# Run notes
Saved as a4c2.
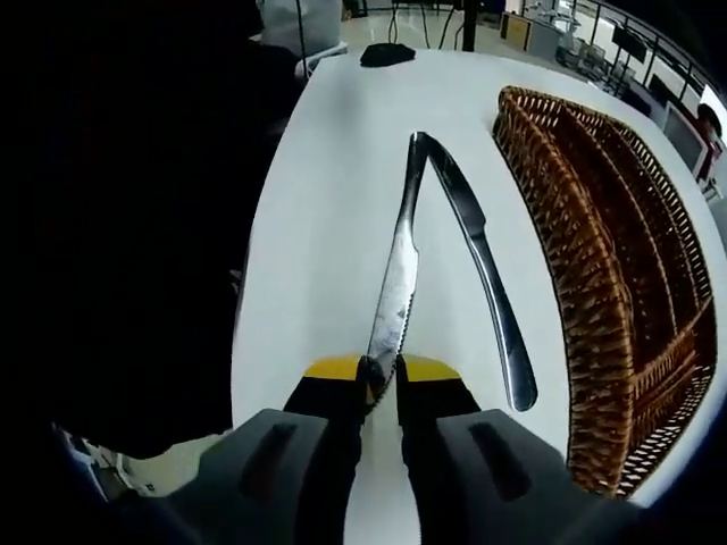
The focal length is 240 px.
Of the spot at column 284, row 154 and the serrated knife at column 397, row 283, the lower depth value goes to the serrated knife at column 397, row 283.
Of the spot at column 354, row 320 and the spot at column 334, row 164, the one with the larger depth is the spot at column 334, row 164.
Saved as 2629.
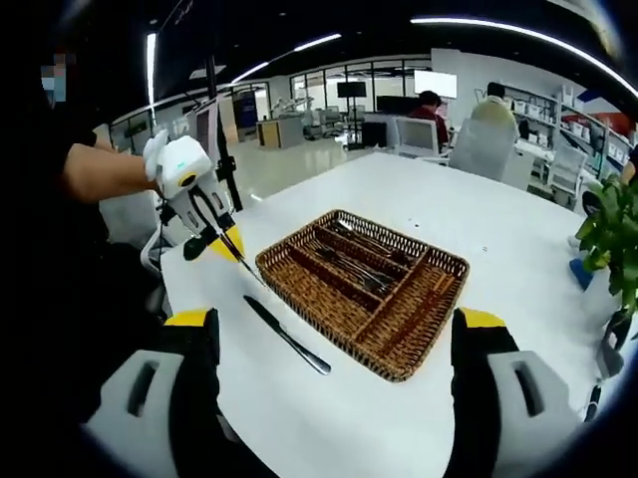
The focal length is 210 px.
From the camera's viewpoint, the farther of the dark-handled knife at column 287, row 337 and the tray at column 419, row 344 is the dark-handled knife.
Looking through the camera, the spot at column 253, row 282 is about 43 cm away.
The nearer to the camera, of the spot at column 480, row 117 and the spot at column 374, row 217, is the spot at column 374, row 217.
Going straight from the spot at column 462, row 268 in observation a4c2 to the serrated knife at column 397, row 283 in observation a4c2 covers 4 cm.
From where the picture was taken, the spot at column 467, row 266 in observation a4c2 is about 14 cm away.
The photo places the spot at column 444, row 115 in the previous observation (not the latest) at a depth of 23 cm.
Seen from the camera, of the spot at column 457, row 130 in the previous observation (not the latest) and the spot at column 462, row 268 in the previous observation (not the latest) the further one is the spot at column 457, row 130 in the previous observation (not the latest).
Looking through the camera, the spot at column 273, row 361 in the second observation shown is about 27 cm away.
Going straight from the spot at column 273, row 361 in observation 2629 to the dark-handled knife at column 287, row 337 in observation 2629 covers 5 cm.
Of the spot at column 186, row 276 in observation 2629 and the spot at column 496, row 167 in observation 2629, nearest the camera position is the spot at column 186, row 276 in observation 2629.
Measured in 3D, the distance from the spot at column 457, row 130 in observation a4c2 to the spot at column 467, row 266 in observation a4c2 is 15 cm.
